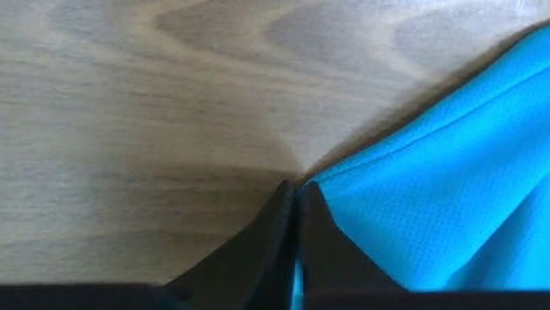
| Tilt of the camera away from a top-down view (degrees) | 21 |
